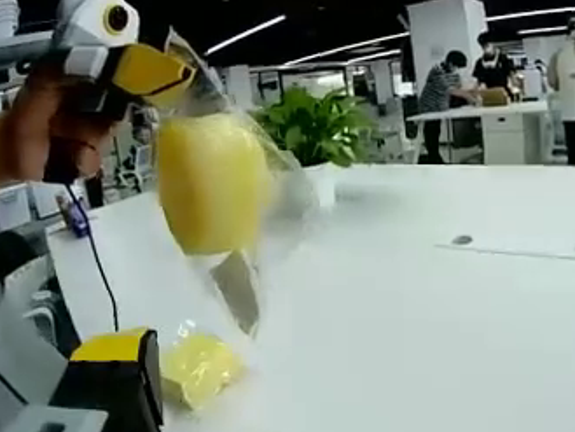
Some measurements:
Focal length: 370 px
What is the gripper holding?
It is holding a clear plastic bag with a big yellow item inside.
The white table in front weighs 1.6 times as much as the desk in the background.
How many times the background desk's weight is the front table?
The front table weighs 1.6 times as much as the background desk.
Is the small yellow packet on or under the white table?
On
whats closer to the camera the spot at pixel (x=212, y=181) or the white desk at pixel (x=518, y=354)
Pretty sure it's the spot at pixel (x=212, y=181).
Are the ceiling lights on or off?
The ceiling lights are on.
